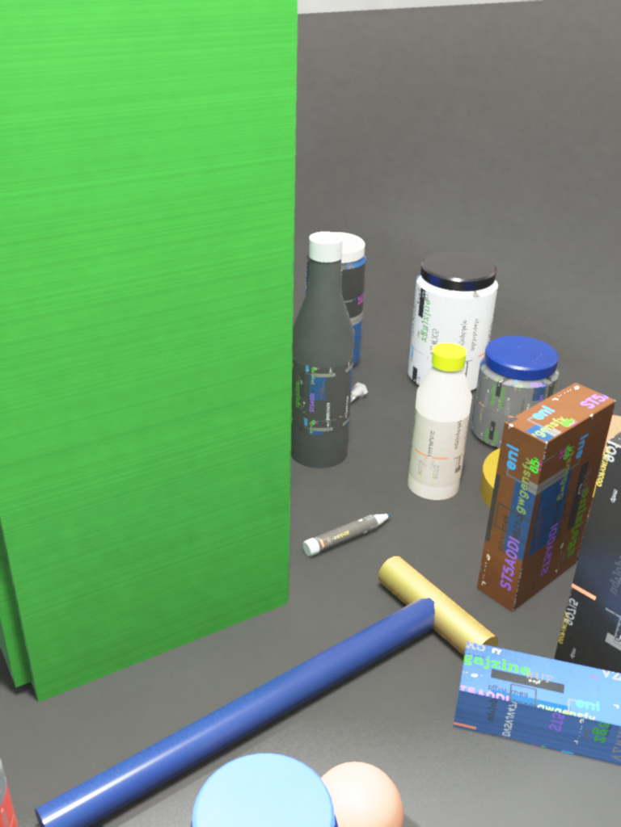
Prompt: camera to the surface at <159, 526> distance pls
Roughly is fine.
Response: 60 cm

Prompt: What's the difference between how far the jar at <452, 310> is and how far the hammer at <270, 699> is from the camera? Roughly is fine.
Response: 34 cm

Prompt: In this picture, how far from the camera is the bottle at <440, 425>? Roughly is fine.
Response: 79 cm

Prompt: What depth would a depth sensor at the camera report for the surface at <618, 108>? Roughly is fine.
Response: 229 cm

